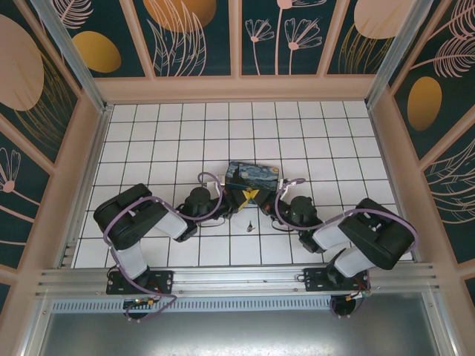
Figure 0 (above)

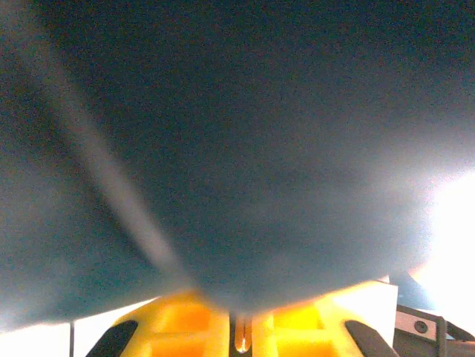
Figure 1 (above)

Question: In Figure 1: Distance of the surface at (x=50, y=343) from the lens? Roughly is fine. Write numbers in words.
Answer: one hundred thirty-one millimetres

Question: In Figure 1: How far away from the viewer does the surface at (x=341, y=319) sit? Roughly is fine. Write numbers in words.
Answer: sixty-four millimetres

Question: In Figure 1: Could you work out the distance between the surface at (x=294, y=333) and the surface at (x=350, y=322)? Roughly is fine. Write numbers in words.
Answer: thirteen millimetres

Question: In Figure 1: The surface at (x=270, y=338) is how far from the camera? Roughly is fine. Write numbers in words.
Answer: fifty-eight millimetres

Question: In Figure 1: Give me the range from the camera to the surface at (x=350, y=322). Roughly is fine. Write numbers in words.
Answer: sixty-three millimetres

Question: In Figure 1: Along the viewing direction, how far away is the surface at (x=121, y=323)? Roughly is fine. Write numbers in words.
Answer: sixty-three millimetres

